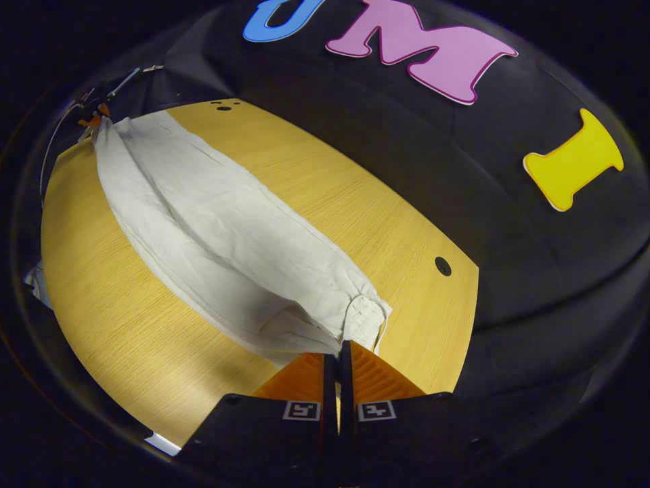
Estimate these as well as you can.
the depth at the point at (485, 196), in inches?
That's 14.7in.
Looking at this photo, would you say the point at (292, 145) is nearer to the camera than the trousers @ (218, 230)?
no
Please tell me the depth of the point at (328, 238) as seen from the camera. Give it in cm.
It's roughly 32.7cm from the lens.
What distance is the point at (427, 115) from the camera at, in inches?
About 12.9in.
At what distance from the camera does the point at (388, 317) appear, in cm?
Somewhere near 28.9cm.
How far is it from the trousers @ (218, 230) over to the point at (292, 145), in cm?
They're about 34.9cm apart.
